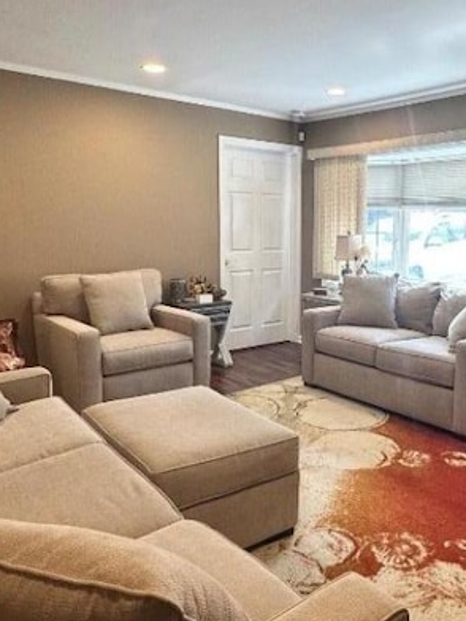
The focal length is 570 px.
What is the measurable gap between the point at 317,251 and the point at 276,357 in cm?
118

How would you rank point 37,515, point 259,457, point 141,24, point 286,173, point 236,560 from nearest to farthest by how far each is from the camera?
point 236,560
point 37,515
point 259,457
point 141,24
point 286,173

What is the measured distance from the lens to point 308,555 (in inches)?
88.8

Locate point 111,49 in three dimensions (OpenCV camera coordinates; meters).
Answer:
(-0.73, -1.65, 3.68)

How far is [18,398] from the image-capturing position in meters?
2.85

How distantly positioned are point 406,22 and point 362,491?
95.7 inches

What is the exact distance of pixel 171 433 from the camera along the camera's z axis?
2283mm

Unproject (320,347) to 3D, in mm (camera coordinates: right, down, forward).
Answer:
(702, 278, 4305)

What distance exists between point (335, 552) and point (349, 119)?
4.17 m

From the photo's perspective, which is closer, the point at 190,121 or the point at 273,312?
the point at 190,121

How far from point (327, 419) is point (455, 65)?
2.54 m

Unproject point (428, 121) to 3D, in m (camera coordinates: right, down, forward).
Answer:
(1.66, -1.59, 4.54)

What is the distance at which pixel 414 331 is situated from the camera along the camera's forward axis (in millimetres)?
4220

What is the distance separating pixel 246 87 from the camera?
15.0 feet

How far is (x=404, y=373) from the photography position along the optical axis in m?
3.61

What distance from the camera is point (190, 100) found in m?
5.04

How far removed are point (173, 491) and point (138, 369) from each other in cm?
206

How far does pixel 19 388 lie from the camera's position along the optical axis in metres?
2.84

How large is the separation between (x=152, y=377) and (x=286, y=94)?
2.59 m

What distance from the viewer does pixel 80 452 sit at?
2.14m

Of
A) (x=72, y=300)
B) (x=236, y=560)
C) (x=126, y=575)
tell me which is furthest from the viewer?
(x=72, y=300)

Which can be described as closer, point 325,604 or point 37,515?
point 325,604

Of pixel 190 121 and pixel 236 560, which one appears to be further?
pixel 190 121
